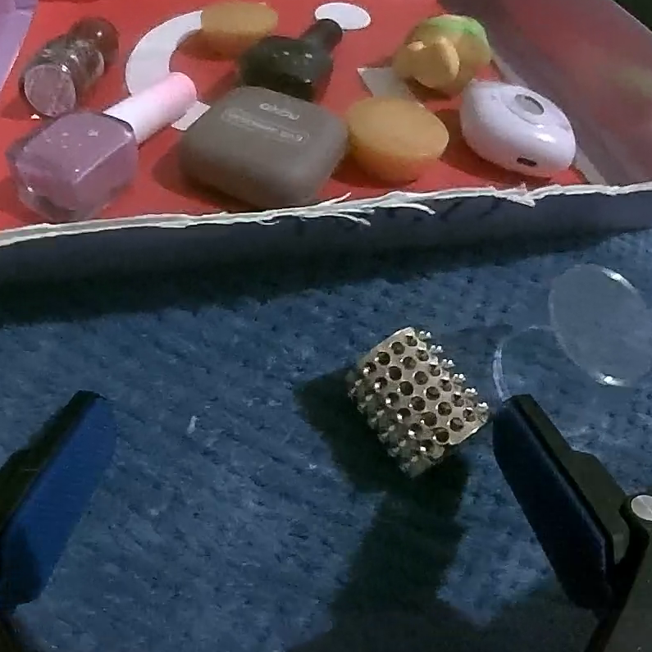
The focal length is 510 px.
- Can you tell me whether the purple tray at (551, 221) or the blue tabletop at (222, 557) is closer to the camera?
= blue tabletop
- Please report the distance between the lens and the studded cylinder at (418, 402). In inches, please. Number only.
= 4.3
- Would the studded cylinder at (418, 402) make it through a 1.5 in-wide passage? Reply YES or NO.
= YES
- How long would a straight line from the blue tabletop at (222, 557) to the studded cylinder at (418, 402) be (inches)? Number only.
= 2.2
